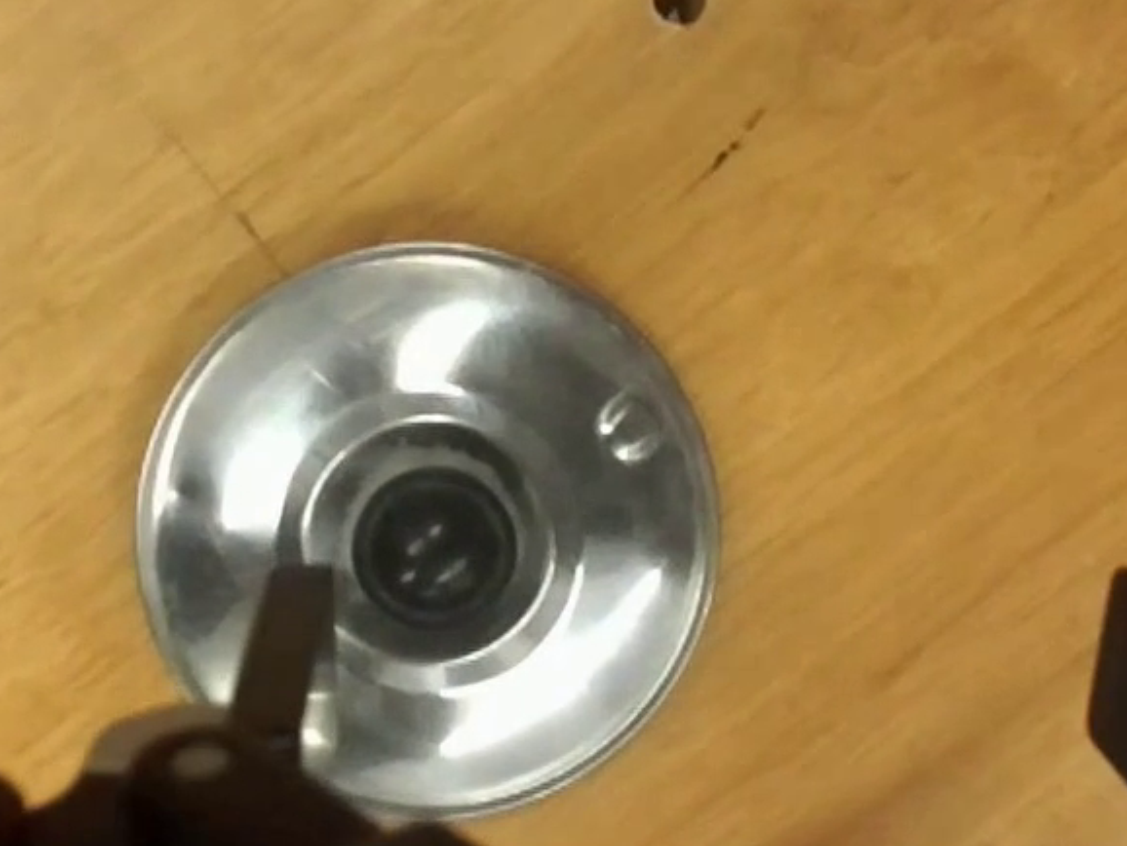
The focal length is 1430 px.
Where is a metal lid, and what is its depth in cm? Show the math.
Pixel: (427, 429)
Endpoints: (192, 368), (673, 676)
Span in pixels = sqrt((673 - 192)^2 + (676 - 368)^2) = 571 px
Actual span: about 9.4 cm
Distance from the camera = focal length * actual span / span in pixels = 1430 * 9.4 / 571 = 23.5 cm
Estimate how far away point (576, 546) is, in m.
0.232
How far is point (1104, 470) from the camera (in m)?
0.246
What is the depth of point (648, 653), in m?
0.238
